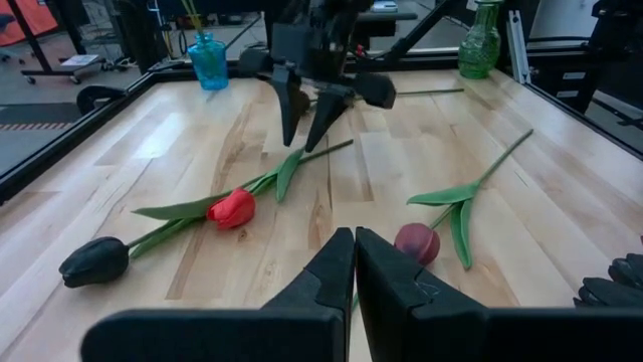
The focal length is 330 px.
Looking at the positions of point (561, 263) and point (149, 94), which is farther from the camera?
point (149, 94)

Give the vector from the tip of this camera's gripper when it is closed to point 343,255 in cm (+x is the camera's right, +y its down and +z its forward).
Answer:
(-0.5, -0.1, -2.8)

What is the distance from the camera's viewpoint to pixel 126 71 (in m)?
3.586

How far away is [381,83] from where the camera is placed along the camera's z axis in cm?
33.2

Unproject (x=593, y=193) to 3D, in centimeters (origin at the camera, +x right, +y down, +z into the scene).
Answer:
(27.9, 1.0, 33.3)

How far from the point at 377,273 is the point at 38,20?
16.673ft

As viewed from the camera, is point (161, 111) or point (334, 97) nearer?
point (334, 97)

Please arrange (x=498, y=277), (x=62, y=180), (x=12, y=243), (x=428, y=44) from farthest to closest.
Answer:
(x=428, y=44)
(x=62, y=180)
(x=12, y=243)
(x=498, y=277)

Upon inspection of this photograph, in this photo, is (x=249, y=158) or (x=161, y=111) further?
(x=161, y=111)

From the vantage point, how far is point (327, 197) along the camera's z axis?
13.60 inches

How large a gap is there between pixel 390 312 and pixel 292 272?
0.207 meters

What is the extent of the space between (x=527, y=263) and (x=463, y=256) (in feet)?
0.167

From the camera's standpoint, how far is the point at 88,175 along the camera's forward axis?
0.400 metres

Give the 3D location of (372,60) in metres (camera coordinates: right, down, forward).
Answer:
(0.103, -0.265, 0.700)

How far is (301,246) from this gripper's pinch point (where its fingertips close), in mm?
185

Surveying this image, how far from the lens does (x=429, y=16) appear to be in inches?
26.35

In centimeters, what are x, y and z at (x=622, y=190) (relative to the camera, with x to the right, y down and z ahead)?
(31.1, 0.7, 33.6)

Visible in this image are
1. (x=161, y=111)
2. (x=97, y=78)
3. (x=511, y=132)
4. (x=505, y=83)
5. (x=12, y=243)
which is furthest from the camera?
(x=97, y=78)

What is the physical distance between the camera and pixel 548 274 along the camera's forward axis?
0.833ft

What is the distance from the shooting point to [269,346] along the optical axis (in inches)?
1.40

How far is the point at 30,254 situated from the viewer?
291 mm

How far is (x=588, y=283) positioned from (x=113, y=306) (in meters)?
0.343

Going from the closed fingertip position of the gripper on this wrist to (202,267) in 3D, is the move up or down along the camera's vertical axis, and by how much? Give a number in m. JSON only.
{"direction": "down", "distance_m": 0.051}

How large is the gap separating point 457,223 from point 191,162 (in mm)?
322

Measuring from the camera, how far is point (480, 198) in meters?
0.334

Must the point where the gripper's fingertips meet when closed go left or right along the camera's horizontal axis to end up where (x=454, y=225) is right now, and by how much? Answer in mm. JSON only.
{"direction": "right", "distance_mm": 110}

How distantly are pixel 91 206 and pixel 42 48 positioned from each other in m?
4.912
